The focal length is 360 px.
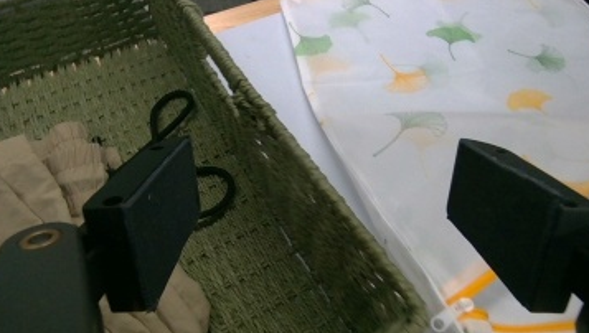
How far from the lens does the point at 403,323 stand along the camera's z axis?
13.1cm

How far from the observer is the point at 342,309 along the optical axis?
225 mm

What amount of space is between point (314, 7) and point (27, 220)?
368 mm

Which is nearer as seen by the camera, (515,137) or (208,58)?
(208,58)

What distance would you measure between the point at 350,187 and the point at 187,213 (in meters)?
0.216

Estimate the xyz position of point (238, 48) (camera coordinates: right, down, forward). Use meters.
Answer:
(-0.062, -0.130, 0.395)

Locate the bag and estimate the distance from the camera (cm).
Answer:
(446,76), 37.9 cm

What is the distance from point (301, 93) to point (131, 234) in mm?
305

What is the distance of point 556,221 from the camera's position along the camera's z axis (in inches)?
2.76

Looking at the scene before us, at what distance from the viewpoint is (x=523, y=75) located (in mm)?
385

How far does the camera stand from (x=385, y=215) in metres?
0.250

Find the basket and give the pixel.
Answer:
[297, 218]

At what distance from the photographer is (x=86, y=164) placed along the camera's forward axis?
25.4cm

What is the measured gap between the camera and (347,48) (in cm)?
39.8

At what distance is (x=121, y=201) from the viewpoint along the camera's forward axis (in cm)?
7.2

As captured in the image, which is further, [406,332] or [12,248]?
[406,332]

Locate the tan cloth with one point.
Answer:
(0, 185)

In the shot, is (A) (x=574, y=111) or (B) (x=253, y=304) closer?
(B) (x=253, y=304)

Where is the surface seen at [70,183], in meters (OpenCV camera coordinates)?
(-0.154, 0.012, 0.247)

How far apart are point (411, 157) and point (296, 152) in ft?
0.434
